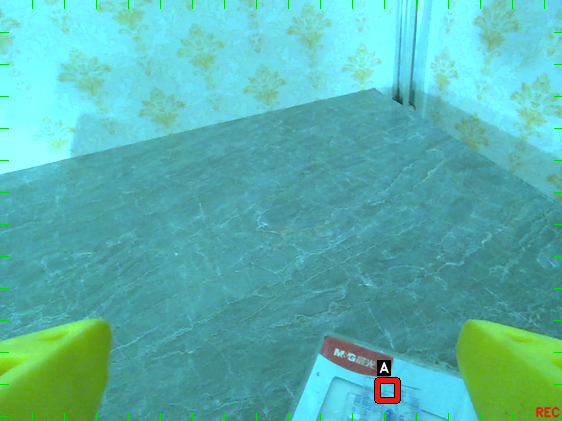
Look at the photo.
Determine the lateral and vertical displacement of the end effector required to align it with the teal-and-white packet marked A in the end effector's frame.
Right by 5.0 cm, then down by 8.1 cm

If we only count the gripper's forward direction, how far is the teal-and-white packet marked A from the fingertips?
4.2 cm

